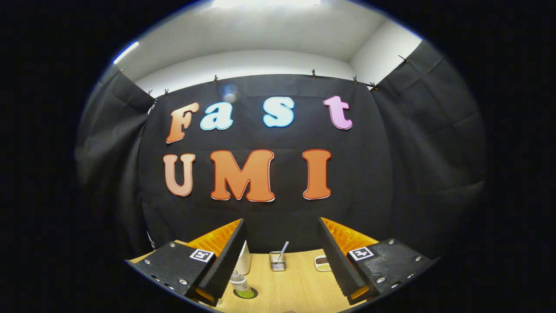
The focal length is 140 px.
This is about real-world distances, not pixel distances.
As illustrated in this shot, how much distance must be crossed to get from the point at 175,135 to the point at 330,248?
100.5cm

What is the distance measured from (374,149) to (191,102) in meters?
1.271

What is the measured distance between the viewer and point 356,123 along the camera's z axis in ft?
2.516

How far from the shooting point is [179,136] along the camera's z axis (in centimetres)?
72.2

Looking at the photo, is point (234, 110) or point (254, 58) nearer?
point (234, 110)

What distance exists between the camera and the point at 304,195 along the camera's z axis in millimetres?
651

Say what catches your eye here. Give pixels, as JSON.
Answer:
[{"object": "clear glass cup", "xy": [277, 261]}, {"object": "dark round coaster", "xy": [253, 294]}]

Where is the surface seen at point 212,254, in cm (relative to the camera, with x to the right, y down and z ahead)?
(-4.4, 6.7, 6.4)

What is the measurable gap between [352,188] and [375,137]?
16.25 inches

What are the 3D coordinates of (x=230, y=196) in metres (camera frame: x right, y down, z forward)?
(-0.250, 0.191, 0.647)

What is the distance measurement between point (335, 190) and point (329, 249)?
62.2cm

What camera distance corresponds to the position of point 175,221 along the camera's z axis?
63.9 centimetres

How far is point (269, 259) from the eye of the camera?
49.6 centimetres

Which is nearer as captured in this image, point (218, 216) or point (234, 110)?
point (218, 216)

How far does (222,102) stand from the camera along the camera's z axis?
0.771 m

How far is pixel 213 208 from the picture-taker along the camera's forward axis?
2.112 feet

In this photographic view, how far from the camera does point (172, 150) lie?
704mm
